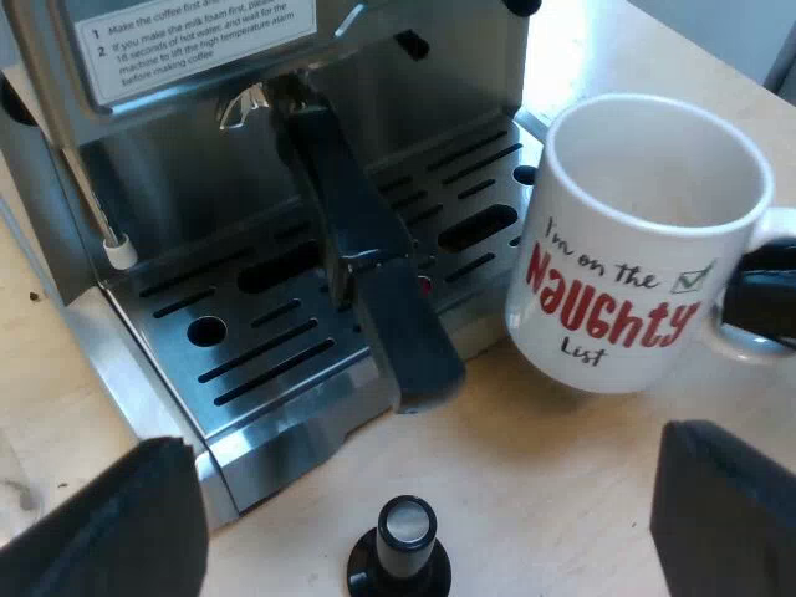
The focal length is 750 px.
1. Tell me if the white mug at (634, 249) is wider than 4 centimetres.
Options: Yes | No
Yes
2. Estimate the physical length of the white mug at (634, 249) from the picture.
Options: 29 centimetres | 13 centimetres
13 centimetres
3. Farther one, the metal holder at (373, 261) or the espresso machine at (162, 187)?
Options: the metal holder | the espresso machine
the espresso machine
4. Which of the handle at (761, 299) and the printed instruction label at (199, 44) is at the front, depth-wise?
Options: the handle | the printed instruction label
the printed instruction label
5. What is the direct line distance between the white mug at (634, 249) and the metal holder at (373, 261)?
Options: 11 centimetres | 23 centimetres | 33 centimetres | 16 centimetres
11 centimetres
